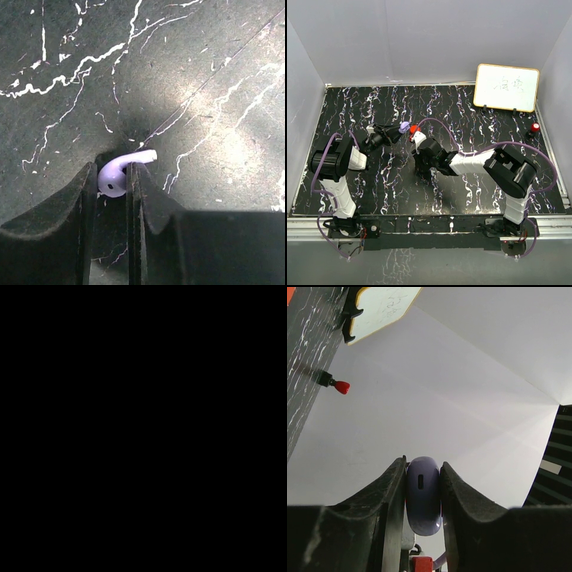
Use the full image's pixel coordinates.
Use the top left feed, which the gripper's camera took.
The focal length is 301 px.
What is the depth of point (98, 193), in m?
0.157
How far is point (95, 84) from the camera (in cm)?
15.5
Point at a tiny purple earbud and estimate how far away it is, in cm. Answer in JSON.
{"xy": [115, 180], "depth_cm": 15.0}
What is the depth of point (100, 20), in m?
0.154
